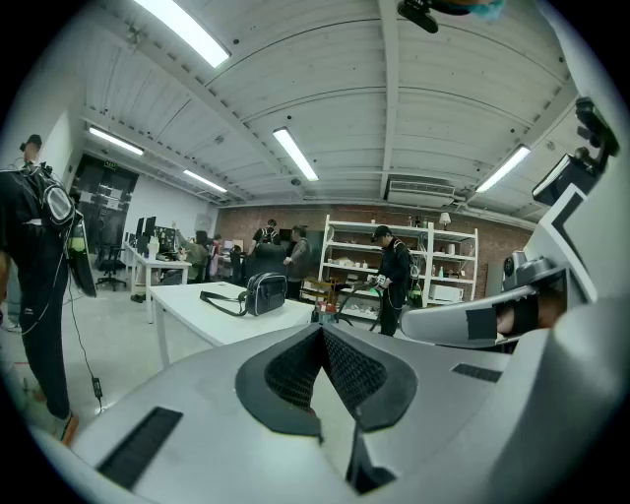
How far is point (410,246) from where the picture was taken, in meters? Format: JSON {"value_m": 2.82}
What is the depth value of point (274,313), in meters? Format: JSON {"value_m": 0.67}
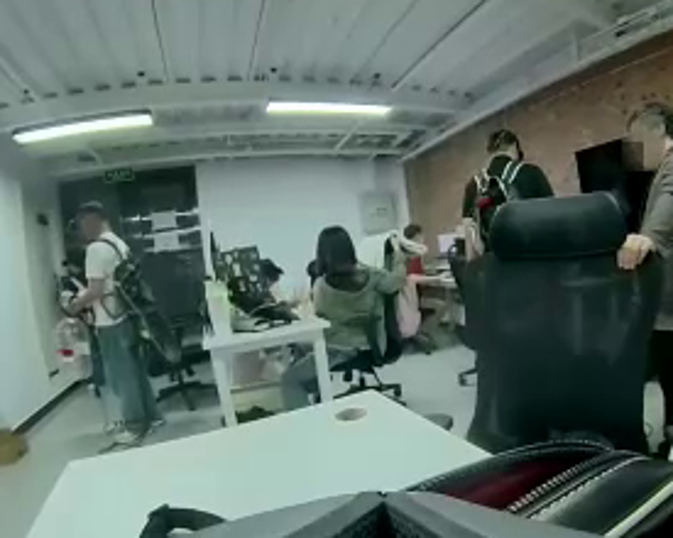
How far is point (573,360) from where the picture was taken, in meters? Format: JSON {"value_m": 0.79}
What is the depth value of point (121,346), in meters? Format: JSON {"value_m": 2.37}
